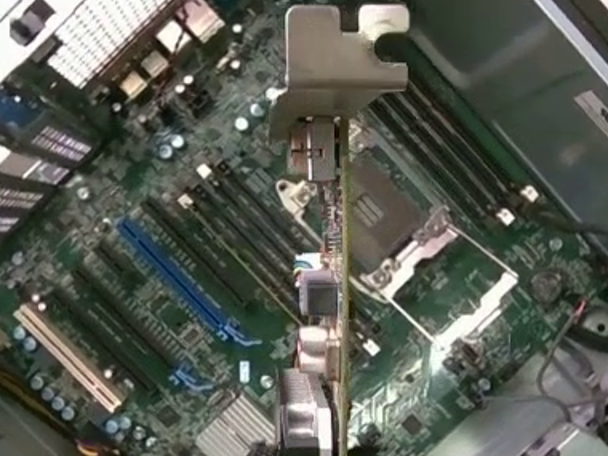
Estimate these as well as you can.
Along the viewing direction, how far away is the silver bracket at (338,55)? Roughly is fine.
~13 cm
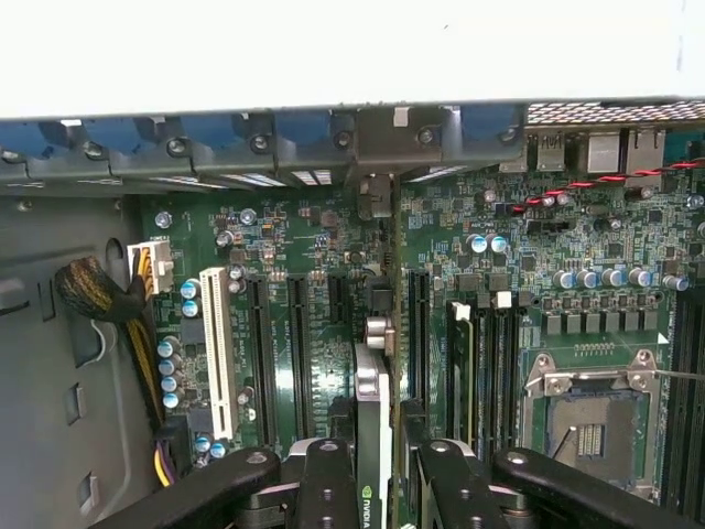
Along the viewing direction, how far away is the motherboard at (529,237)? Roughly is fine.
~22 cm
